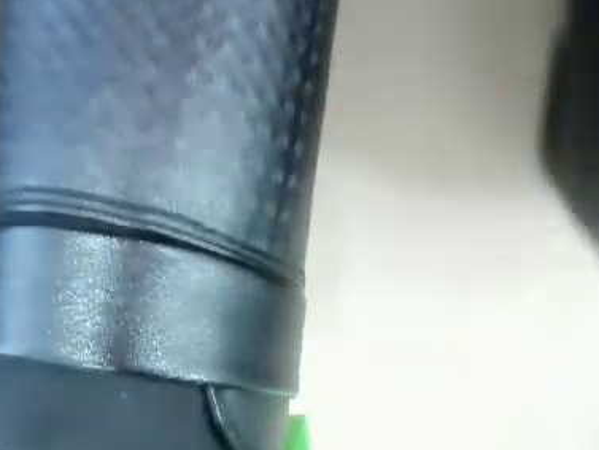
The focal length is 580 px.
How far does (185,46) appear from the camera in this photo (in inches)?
3.56

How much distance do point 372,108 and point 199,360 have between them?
148 mm

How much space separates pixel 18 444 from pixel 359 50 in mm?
170

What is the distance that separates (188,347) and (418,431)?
0.253 meters

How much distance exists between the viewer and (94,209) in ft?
0.277

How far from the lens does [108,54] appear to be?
0.088m

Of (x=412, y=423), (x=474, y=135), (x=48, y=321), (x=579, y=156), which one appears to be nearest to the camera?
(x=48, y=321)

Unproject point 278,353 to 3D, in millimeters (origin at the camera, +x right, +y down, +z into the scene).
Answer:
(-4, 23, 100)

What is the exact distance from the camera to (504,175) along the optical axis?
8.97 inches

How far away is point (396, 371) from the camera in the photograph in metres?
0.281

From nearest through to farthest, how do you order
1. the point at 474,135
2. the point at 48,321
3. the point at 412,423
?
the point at 48,321, the point at 474,135, the point at 412,423

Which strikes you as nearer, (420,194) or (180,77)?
(180,77)

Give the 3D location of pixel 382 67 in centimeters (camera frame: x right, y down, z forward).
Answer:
(3.0, -5.8, 20.6)

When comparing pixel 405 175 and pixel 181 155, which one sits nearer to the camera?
pixel 181 155

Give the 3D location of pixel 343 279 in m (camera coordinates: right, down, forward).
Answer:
(0.020, 0.023, 0.251)

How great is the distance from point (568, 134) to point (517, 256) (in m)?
0.076

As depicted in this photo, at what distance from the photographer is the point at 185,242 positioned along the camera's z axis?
87mm

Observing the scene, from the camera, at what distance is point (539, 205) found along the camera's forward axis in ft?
0.772

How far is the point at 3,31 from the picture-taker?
3.61 inches

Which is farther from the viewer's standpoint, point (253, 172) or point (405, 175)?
point (405, 175)

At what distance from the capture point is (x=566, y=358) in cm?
28.1

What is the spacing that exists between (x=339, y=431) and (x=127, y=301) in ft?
0.809
